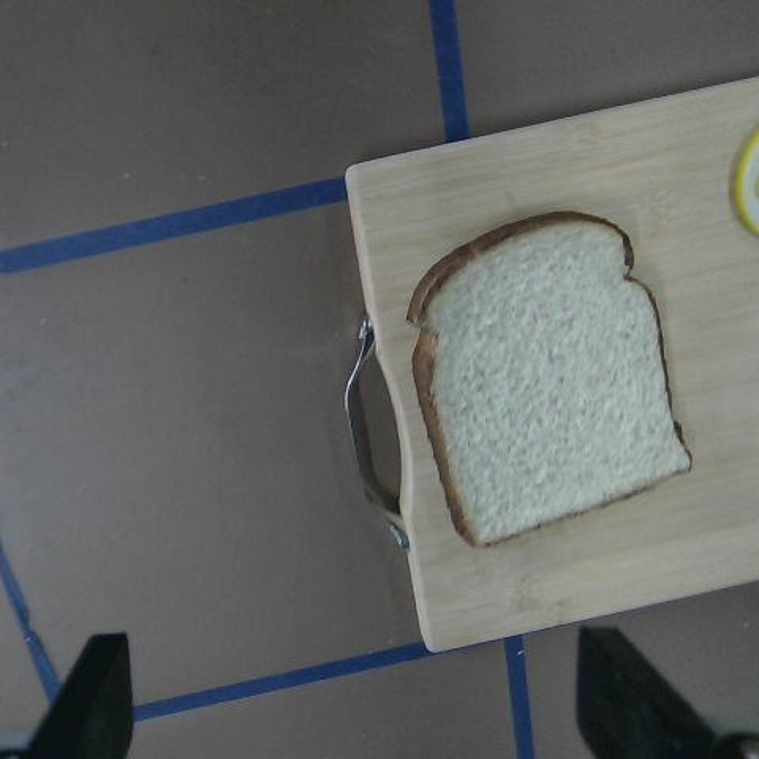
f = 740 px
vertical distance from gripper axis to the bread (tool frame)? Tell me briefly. Target offset 1.7 inches up.
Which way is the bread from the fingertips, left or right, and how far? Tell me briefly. Just about 3.7 inches right.
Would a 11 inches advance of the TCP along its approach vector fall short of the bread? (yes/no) no
